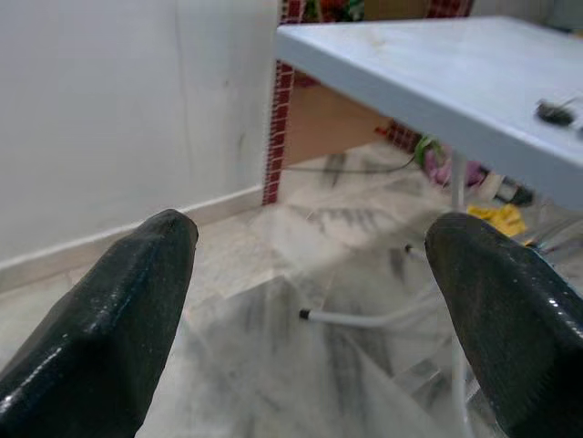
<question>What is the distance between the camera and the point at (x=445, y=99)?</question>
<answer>0.397 m</answer>
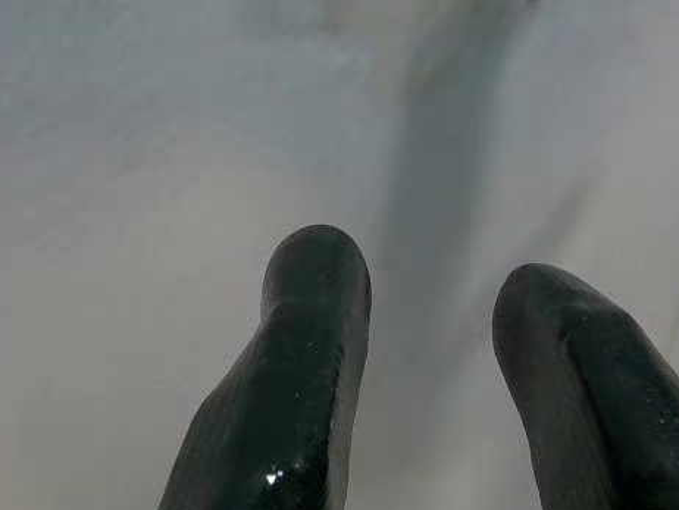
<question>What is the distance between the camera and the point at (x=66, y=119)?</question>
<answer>0.175 m</answer>
